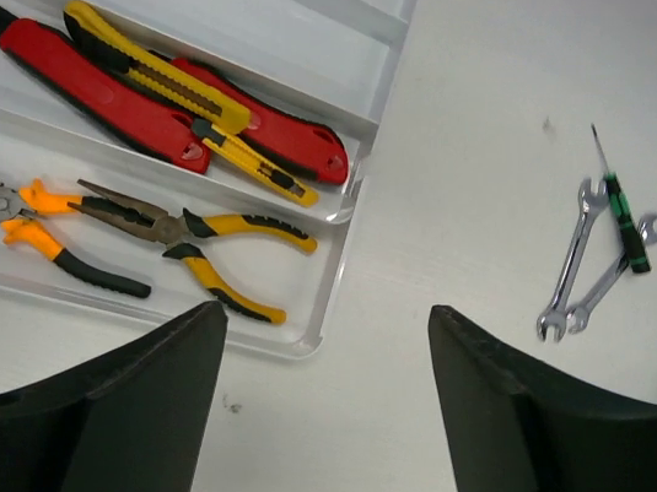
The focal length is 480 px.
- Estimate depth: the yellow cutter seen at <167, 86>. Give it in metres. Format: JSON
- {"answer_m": 0.311}
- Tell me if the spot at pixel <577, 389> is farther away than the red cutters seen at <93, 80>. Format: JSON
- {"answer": false}
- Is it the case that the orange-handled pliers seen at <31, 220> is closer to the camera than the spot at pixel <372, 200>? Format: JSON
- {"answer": true}
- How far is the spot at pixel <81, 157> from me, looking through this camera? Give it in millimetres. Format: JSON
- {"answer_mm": 318}
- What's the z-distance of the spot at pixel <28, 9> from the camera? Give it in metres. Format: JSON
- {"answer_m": 0.309}
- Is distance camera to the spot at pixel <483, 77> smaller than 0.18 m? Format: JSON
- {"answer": false}
